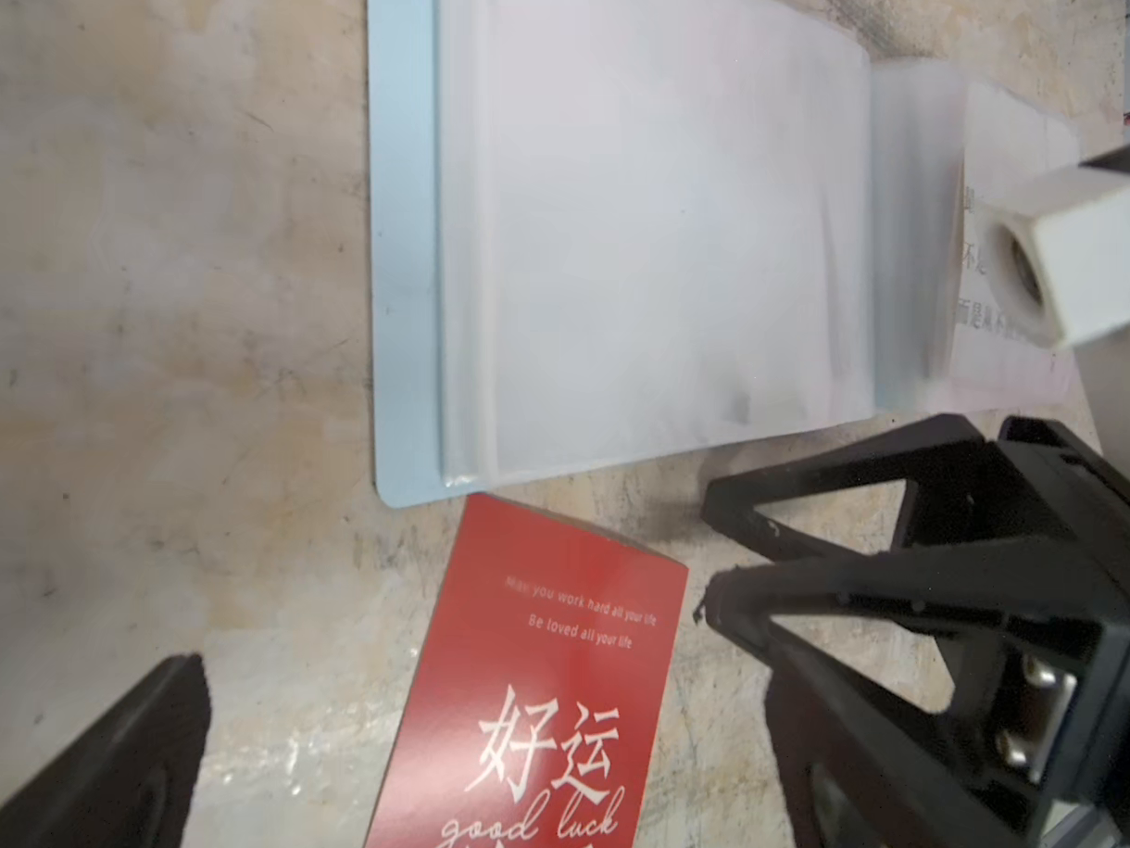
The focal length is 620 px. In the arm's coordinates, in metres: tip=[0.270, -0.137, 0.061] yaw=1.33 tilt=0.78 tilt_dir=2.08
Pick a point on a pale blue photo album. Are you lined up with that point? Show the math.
Pale blue photo album: at (399, 183)
Spot straight below the gripper: (354, 593)
Offset right in the image ≈ 0.010 m
Offset up in the image ≈ 0.086 m
Image right, in the arm's axes = (cos(yaw), sin(yaw)) = (cos(1.33), sin(1.33)) = (0.238, 0.971)
Image up, in the arm's axes = (-sin(yaw), cos(yaw)) = (-0.971, 0.238)
Move = offset right * image right + offset up * image up = 0.010 * (0.238, 0.971) + 0.086 * (-0.971, 0.238) = (-0.081, 0.030) m
Target = tip + move = (0.270, -0.137) + (-0.081, 0.030) = (0.189, -0.107) m
Length of the move = sqrt((-0.081)^2 + 0.030^2) = 0.086 m
Lined up (within 0.02 m)? 0.086 >= 0.02, so no
